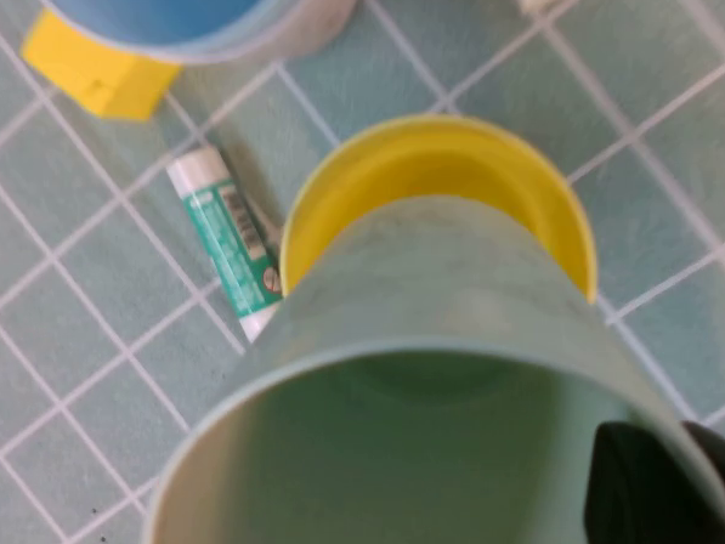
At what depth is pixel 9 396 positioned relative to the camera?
0.31 meters

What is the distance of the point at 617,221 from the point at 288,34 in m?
0.14

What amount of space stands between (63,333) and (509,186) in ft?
0.63

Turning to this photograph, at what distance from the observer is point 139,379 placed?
0.30m

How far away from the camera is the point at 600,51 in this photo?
25.4 centimetres

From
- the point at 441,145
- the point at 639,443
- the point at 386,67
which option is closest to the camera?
the point at 639,443

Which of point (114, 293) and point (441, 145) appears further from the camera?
point (114, 293)

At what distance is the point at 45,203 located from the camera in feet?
0.96

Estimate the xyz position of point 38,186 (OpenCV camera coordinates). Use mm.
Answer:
(-128, -34, 291)

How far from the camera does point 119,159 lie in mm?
284

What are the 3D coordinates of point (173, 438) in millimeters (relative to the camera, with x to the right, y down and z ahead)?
(-78, 68, 300)

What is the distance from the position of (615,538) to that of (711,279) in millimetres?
194

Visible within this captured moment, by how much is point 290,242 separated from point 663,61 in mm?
146

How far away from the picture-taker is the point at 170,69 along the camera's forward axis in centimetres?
27.0

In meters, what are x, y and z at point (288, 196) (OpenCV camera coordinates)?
(-0.028, -0.029, 0.279)

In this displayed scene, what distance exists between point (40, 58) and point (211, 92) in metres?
0.06

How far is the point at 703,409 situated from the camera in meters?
0.27

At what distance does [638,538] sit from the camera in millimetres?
80

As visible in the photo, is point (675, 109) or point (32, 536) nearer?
point (675, 109)

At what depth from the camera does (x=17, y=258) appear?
298 millimetres

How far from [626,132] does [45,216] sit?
0.729ft

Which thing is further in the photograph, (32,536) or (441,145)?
(32,536)

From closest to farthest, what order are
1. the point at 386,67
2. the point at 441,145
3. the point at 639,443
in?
the point at 639,443
the point at 441,145
the point at 386,67
